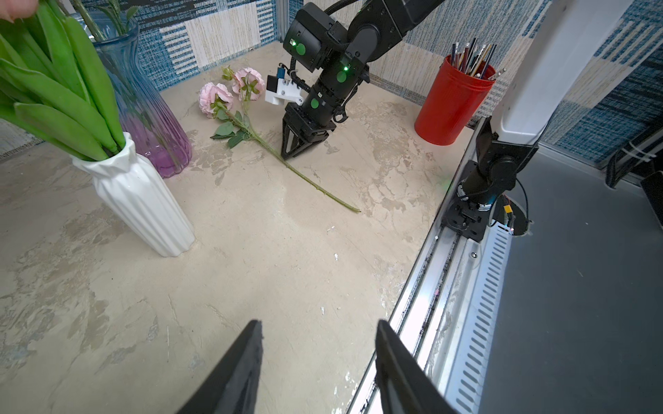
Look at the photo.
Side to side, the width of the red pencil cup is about 0.10 m.
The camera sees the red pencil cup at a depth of 0.48 m.
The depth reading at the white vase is 0.24 m.
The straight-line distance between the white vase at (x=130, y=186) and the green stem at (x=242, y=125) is 0.31 m.
